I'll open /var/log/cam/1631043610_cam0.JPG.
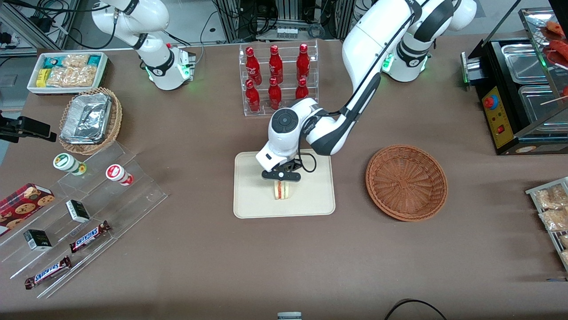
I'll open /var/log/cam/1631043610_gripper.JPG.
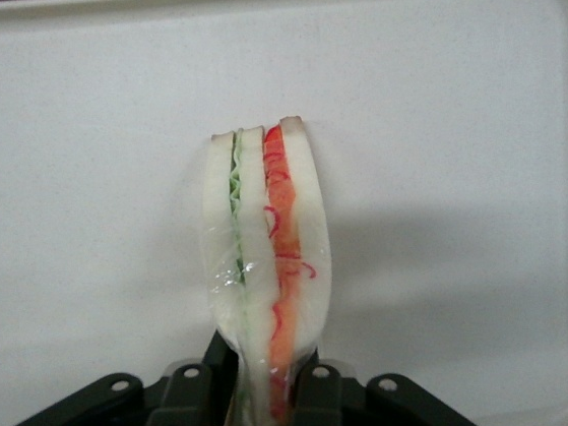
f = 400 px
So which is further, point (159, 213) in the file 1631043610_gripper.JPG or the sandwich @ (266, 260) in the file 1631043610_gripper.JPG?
Point (159, 213) in the file 1631043610_gripper.JPG lies farther out.
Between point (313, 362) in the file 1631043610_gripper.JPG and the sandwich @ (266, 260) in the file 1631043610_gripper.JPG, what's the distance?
It's about 37mm.
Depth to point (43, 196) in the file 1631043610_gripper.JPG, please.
201mm or so.
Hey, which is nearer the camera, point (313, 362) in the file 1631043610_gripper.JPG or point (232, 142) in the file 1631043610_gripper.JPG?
Point (313, 362) in the file 1631043610_gripper.JPG is closest.
